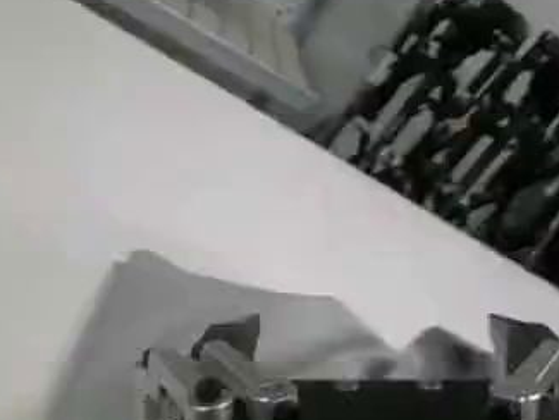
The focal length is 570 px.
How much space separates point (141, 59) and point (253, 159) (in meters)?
0.143

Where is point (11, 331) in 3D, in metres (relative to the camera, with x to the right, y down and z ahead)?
(-0.113, 0.051, 0.256)

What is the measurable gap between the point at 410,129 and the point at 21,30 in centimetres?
81.5

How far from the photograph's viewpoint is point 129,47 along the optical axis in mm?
548

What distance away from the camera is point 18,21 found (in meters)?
0.463

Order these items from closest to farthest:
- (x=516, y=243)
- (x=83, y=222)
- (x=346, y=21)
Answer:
(x=83, y=222), (x=346, y=21), (x=516, y=243)

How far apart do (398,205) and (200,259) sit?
1.127ft

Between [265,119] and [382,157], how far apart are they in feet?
1.954

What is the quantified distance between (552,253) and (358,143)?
0.595m

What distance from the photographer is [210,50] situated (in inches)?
36.12

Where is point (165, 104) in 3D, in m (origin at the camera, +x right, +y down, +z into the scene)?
(-0.096, -0.092, 0.502)

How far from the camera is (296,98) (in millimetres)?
970

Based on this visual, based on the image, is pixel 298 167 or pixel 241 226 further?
pixel 298 167

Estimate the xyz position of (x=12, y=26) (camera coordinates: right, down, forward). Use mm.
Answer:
(-202, -141, 453)

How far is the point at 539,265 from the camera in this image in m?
1.375

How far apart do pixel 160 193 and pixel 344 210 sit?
212 millimetres

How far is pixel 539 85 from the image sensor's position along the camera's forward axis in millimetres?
1230

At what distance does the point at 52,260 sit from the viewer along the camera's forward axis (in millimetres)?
298

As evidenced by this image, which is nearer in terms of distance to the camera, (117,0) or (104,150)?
(104,150)

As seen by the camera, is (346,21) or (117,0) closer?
(117,0)

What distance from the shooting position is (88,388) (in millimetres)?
252

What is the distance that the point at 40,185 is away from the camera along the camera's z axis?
33.5 cm

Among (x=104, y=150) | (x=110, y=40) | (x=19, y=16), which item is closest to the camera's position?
(x=104, y=150)
